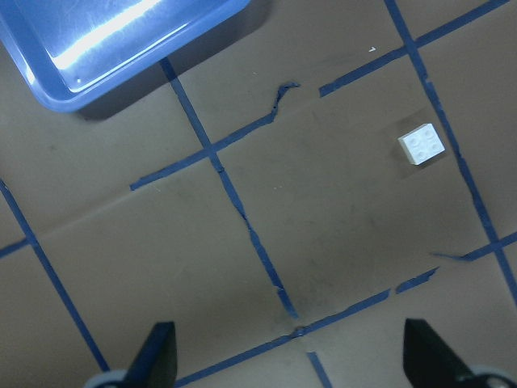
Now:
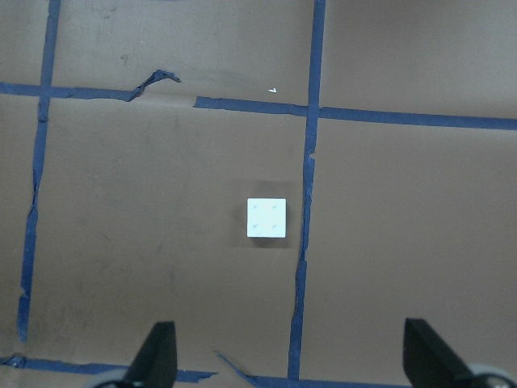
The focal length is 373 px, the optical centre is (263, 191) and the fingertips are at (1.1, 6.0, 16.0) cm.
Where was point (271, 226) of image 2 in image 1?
[432, 147]
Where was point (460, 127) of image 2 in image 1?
out of view
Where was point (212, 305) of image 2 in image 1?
[410, 226]
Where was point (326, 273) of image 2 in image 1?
[481, 159]
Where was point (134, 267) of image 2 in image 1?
[342, 231]
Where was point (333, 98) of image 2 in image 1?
[420, 26]
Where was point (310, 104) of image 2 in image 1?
[406, 42]
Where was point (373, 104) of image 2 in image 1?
[453, 15]
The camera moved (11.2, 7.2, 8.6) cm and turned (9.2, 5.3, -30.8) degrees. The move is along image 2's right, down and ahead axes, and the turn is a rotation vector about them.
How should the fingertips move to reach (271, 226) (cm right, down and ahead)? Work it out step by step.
Same point in image 1: (432, 147)
Lens distortion: small
Corrected for the turn = (432, 147) rotated by (-9.2, -5.3, 30.8) degrees = (378, 286)
Shift in x = 378 - 271 = 107 px
Pixels from centre = 378 - 263 = 115 px
Depth = (focal length * move right - pixels from centre * move ahead) / shift = (373 * 11.2 - 115 * 8.6) / 107 = (4177.6 - 989) / 107 = 3188.6 / 107 = 29.8 cm
Right of the camera = (x - centre x) * depth / focal length = (271 - 263) * 29.8 / 373 = 0.6 cm
Down from the camera = (y - centre y) * depth / focal length = (226 - 191) * 29.8 / 373 = 2.8 cm
Offset = (right, down, depth) - fingertips = (0.6, 2.8, 29.8) - (1.1, 6.0, 16.0) = (-0.5, -3.2, 13.8) cm
Between the fingers? no
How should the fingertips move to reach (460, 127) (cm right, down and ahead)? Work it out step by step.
Same point in image 1: out of view, so can't triangulate
Estimated depth ~ 33.0 cm
Right of the camera = (x - centre x) * depth / focal length = (460 - 263) * 33.0 / 373 = 17.4 cm
Down from the camera = (y - centre y) * depth / focal length = (127 - 191) * 33.0 / 373 = -5.7 cm
Offset = (right, down, depth) - fingertips = (17.4, -5.7, 33.0) - (1.1, 6.0, 16.0) = (16.3, -11.7, 17.0) cm
Between the fingers? no
